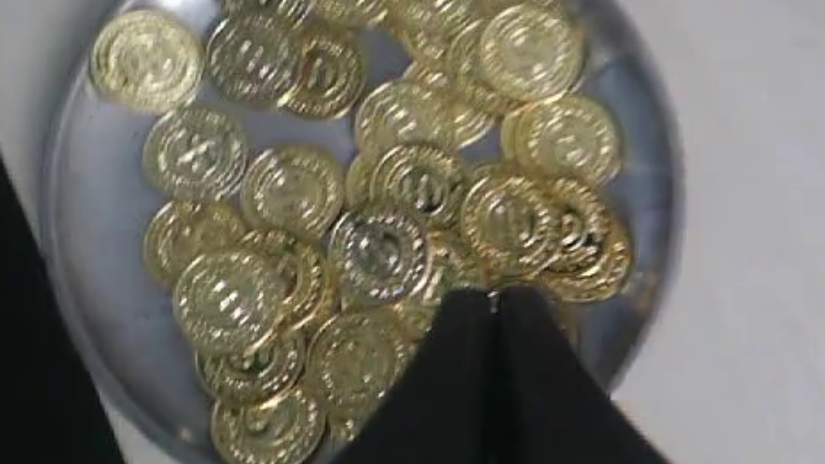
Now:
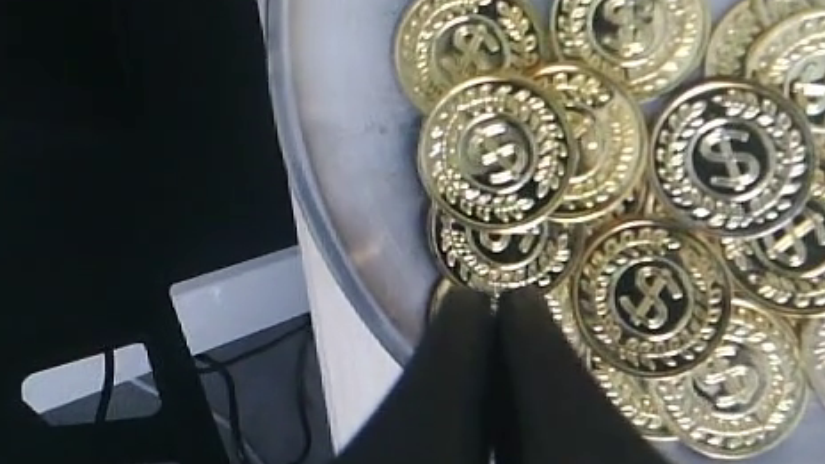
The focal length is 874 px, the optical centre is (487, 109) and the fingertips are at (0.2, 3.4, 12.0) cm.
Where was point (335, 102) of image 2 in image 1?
[109, 303]
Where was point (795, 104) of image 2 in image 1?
[403, 204]
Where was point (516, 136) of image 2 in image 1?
[237, 285]
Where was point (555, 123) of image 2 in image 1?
[261, 268]
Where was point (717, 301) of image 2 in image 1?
[400, 348]
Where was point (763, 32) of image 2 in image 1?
[372, 170]
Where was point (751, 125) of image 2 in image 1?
[382, 226]
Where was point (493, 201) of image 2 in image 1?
[233, 333]
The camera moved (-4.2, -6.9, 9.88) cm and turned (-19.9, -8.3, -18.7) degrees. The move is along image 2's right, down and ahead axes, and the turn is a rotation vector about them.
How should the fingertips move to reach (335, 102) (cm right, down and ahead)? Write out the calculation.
Match in image 1: (109, 303)
Lens distortion: small
With the camera's turn undone = (109, 303) rotated by (19.9, 8.3, 18.7) degrees = (257, -107)
Shift in y = -107 − 102 = -209 px
Pixels from centre = -107 − 109 = -216 px
Depth = (focal length × move down − pixels from centre × move ahead) / shift = (874 × (-6.9) − (-216) × 9.88) / (-209) = (-6030.6 − (-2134.08)) / (-209) = -3896.52 / (-209) = 18.6 cm
Right of the camera = (x − centre x) × depth / focal length = (335 − 487) × 18.6 / 874 = -3.2 cm
Down from the camera = (y − centre y) × depth / focal length = (102 − 109) × 18.6 / 874 = -0.1 cm
From the fingertips = (right, down, depth) − fingertips = (-3.2, -0.1, 18.6) − (0.2, 3.4, 12.0) = (-3.4, -3.5, 6.6) cm
Is that point where the fingertips would close? no
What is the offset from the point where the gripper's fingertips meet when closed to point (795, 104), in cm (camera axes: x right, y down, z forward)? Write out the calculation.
Match in image 1: (403, 204)
Lens distortion: small
With the camera's turn undone = (403, 204) rotated by (19.9, 8.3, 18.7) degrees = (552, -111)
Shift in x = 552 − 795 = -243 px
Pixels from centre = 552 − 487 = 65 px
Depth = (focal length × move right − pixels from centre × move ahead) / shift = (874 × (-4.2) − 65 × 9.88) / (-243) = (-3670.8 − 642.2) / (-243) = -4313 / (-243) = 17.7 cm
Right of the camera = (x − centre x) × depth / focal length = (795 − 487) × 17.7 / 874 = 6.2 cm
Down from the camera = (y − centre y) × depth / focal length = (104 − 109) × 17.7 / 874 = -0.1 cm
From the fingertips = (right, down, depth) − fingertips = (6.2, -0.1, 17.7) − (0.2, 3.4, 12.0) = (6.0, -3.5, 5.7) cm
Is that point where the fingertips would close? no
